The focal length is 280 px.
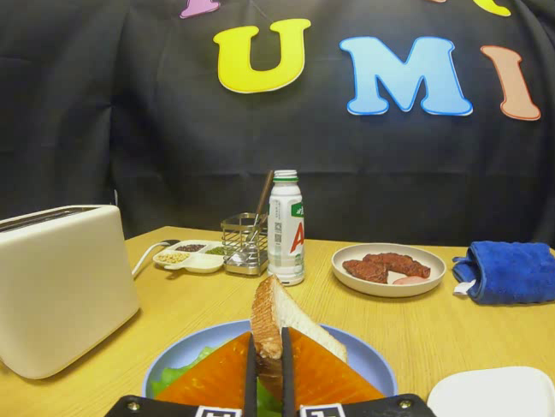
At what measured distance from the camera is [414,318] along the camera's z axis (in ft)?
0.99

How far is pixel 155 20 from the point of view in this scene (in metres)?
0.76

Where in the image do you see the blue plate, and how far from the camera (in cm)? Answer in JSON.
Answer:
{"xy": [371, 366], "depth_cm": 19.7}

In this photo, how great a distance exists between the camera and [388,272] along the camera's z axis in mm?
438

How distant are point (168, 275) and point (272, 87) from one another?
63.1cm

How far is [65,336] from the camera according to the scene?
0.602 feet

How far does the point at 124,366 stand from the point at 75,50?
3.579ft

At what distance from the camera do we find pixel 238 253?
0.49 metres

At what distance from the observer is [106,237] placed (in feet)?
0.88

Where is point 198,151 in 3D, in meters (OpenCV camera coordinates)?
(-0.237, -0.198, 0.798)

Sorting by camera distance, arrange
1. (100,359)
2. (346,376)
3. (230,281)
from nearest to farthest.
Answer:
1. (346,376)
2. (100,359)
3. (230,281)

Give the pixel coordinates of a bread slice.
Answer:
[281,318]

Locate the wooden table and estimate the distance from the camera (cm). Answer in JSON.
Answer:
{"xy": [465, 336], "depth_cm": 24.3}

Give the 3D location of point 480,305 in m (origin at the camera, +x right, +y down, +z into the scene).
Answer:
(0.301, 0.159, 0.297)

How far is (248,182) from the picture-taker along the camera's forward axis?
772 mm

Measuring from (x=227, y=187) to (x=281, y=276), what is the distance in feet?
1.42

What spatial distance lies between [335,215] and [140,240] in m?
0.54

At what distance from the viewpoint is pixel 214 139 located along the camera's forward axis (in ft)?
2.56

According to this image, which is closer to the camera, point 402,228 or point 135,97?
point 402,228

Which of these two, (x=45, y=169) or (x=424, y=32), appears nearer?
(x=424, y=32)
